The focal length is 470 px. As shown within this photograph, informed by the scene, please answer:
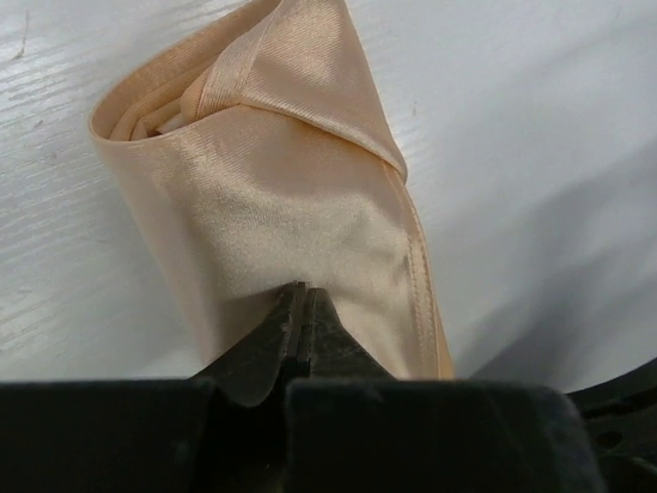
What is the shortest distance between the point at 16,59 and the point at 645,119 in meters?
0.239

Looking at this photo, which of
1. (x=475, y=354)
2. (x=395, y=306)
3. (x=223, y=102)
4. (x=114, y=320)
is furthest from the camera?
(x=475, y=354)

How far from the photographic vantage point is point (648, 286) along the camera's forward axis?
25.3cm

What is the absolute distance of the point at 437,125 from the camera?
16.9cm

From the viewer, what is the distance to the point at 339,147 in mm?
146

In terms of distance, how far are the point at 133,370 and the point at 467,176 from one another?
0.460 ft

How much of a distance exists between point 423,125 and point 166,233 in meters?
0.095

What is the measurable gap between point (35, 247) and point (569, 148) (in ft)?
0.658

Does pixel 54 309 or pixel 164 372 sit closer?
pixel 54 309

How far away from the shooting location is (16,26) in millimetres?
114

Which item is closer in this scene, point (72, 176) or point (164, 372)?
point (72, 176)

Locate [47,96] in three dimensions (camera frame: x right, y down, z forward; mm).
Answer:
(-74, -39, 121)

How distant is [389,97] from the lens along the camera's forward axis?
0.158 m

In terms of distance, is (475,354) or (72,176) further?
(475,354)

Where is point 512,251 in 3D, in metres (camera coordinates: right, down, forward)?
(0.081, 0.002, 0.205)

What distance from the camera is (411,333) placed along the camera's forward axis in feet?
0.593

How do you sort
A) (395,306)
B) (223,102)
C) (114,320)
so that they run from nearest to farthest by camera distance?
(223,102) < (114,320) < (395,306)

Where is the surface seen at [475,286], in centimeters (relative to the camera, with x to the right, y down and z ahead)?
(6.4, 1.7, 20.4)

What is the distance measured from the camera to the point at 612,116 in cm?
19.9

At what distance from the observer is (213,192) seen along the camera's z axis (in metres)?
0.130

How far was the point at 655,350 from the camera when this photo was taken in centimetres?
27.9

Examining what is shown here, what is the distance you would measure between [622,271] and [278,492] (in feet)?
0.770

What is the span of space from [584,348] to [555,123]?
129mm
